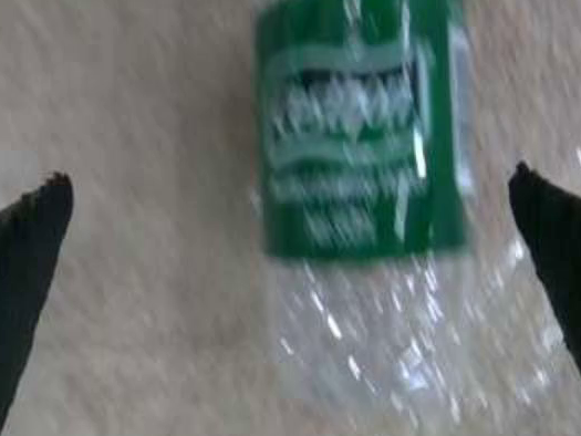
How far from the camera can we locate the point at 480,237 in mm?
193

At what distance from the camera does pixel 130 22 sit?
183mm

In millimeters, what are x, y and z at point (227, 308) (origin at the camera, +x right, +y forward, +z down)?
(-23, 194, 24)

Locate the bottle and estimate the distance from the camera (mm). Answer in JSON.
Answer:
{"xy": [362, 130], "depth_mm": 135}

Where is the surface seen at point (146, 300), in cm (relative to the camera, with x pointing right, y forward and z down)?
(-5.2, 19.3, 2.2)

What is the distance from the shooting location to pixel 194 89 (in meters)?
0.186

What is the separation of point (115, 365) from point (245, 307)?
0.051 meters

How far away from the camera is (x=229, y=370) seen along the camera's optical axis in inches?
7.72

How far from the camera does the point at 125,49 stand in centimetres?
18.3

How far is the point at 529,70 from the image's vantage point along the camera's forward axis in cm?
18.7

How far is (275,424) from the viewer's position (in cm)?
19.8

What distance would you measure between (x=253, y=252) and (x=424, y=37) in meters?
0.085

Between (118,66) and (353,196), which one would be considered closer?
(353,196)

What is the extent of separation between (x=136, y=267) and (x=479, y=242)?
0.121 metres

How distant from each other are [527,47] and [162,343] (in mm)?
148

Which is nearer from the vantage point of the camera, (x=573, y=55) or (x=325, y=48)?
(x=325, y=48)

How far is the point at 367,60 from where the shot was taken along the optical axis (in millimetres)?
133

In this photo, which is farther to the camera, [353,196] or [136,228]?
[136,228]
